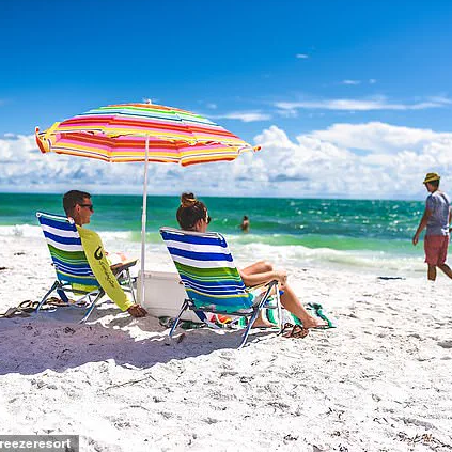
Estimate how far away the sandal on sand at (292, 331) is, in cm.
481.2
